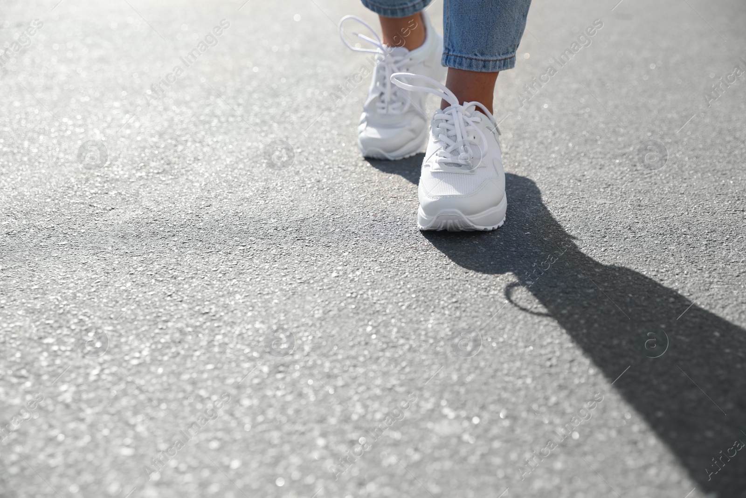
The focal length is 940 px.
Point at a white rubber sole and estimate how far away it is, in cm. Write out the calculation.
Location: (464, 220)
Edge pixels: (417, 223), (504, 216)
Apparent size = sqrt((504 - 417)^2 + (223 - 216)^2) = 87 px
Real size ≈ 9.8 cm
Depth = focal length * real size / apparent size = 940 * 9.8 / 87 = 105.9 cm
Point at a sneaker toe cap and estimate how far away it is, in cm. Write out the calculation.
Location: (389, 135)
Edge pixels: (358, 140), (424, 128)
Apparent size = sqrt((424 - 358)^2 + (140 - 128)^2) = 67 px
Real size ≈ 8.9 cm
Depth = focal length * real size / apparent size = 940 * 8.9 / 67 = 124.9 cm
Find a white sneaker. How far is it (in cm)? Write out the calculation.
Location: (459, 166)
Edge pixels: (437, 81), (472, 229)
Apparent size = sqrt((472 - 437)^2 + (229 - 81)^2) = 152 px
Real size ≈ 17.1 cm
Depth = focal length * real size / apparent size = 940 * 17.1 / 152 = 105.8 cm
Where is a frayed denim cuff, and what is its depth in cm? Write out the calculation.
Location: (478, 63)
Edge pixels: (440, 61), (514, 65)
Apparent size = sqrt((514 - 440)^2 + (65 - 61)^2) = 74 px
Real size ≈ 8.5 cm
Depth = focal length * real size / apparent size = 940 * 8.5 / 74 = 108.0 cm
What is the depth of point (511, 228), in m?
1.078
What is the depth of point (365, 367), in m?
0.868
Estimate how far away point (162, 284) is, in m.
0.974
